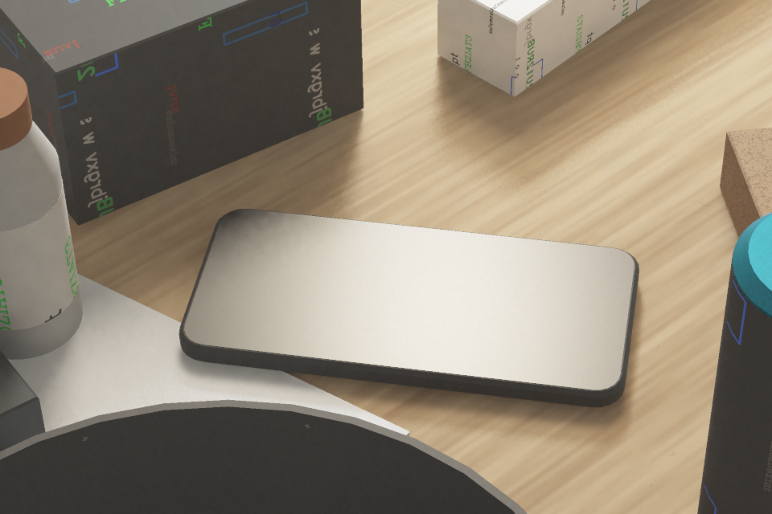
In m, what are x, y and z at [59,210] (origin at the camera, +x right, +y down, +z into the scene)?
(-0.112, -0.016, 0.714)

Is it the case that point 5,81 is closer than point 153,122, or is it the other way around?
point 5,81

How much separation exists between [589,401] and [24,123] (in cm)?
21.4

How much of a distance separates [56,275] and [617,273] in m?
0.202

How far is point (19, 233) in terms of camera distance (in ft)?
2.307

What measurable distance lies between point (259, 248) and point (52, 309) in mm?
83

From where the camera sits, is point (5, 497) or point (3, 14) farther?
point (3, 14)

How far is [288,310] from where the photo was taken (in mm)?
747

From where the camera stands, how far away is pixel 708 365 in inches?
29.00

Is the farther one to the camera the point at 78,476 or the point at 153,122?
the point at 153,122

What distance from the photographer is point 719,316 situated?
75.4cm

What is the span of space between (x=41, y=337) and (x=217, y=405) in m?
0.104

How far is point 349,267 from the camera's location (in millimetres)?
763

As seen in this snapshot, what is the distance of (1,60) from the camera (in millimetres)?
798

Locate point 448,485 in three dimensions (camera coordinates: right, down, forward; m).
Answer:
(0.019, 0.071, 0.644)

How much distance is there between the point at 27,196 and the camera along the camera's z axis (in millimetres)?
696

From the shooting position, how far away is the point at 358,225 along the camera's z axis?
0.780 m

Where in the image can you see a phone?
(415, 307)
